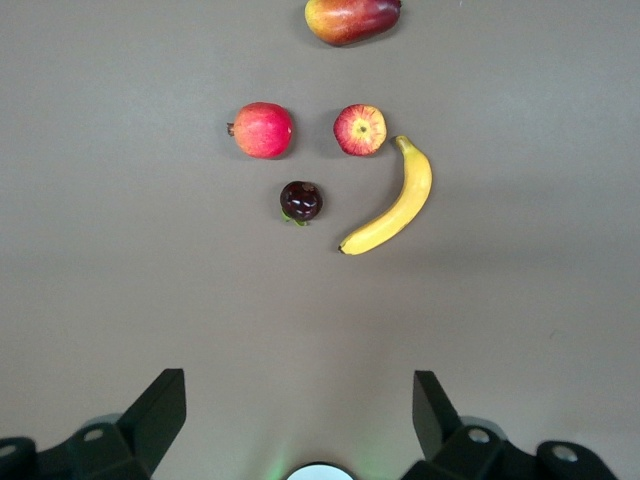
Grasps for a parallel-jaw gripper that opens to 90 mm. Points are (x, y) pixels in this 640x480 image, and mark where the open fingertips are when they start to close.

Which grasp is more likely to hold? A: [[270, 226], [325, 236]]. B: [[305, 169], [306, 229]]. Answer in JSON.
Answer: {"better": "B", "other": "misses"}

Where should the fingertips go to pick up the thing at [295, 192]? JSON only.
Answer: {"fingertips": [[277, 185], [325, 213]]}

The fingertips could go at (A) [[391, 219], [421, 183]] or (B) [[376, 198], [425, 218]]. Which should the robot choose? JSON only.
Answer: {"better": "B", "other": "too_narrow"}

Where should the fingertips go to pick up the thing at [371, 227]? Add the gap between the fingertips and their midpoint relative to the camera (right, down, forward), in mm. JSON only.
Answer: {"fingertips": [[382, 200], [417, 218]], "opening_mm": 60, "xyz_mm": [116, -53, 585]}

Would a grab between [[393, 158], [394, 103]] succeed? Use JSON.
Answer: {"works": false, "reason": "slips"}

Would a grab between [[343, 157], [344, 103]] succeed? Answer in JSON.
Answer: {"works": true}

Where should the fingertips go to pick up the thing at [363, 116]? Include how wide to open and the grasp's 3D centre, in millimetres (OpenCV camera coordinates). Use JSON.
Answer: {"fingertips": [[342, 102], [375, 159]], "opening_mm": 90, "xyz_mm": [50, -156, 535]}

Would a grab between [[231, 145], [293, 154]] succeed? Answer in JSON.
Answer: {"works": true}

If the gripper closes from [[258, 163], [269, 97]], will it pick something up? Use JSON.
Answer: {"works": true}

